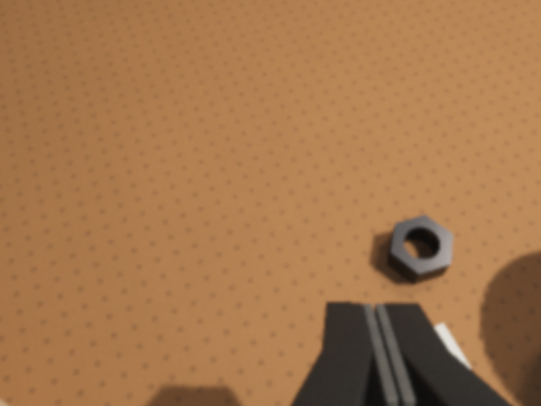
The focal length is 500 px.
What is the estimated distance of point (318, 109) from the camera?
0.276m

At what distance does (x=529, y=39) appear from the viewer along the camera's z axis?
0.297m

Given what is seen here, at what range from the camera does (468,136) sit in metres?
0.262

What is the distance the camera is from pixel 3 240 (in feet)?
0.795

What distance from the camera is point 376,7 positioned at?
31.7 cm

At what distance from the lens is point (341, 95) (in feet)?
0.920

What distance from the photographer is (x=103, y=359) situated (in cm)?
21.1

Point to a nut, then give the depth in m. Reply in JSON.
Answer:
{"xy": [429, 238], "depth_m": 0.226}
